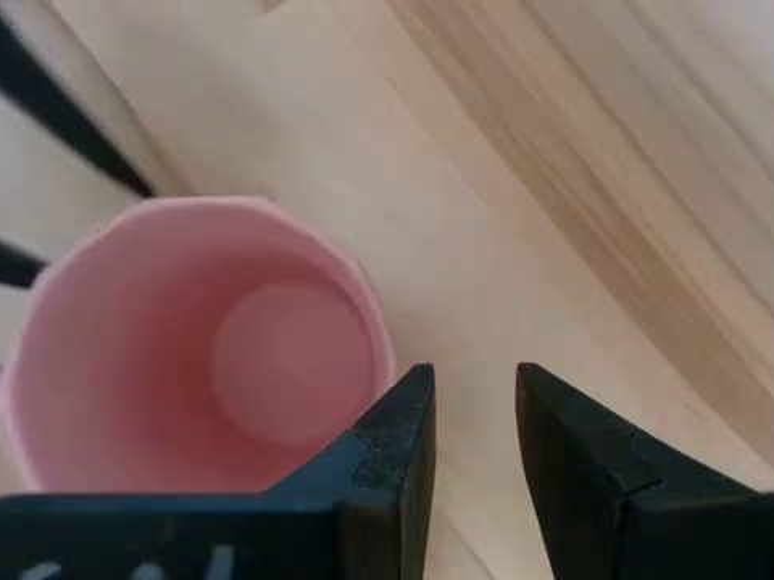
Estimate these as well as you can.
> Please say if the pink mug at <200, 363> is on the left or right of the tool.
Left
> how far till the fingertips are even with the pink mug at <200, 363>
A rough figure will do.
8 centimeters
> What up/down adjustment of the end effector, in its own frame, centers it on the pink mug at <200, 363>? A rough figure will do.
Down 4 centimeters
